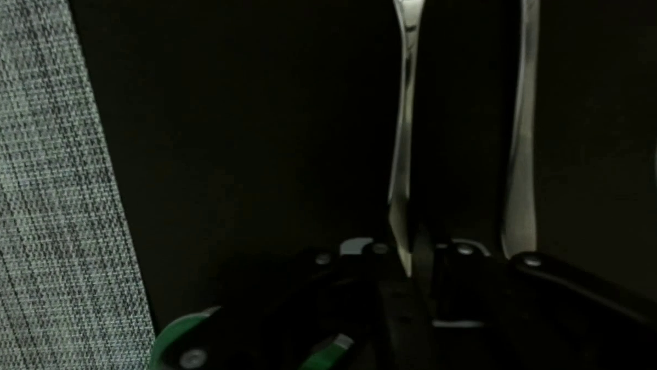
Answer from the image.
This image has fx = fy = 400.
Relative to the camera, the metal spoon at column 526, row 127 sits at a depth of 0.157 m.
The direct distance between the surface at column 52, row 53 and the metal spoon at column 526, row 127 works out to 0.191 m.
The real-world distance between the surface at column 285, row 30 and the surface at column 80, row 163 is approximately 0.106 m.
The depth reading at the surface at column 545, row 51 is 0.150 m.
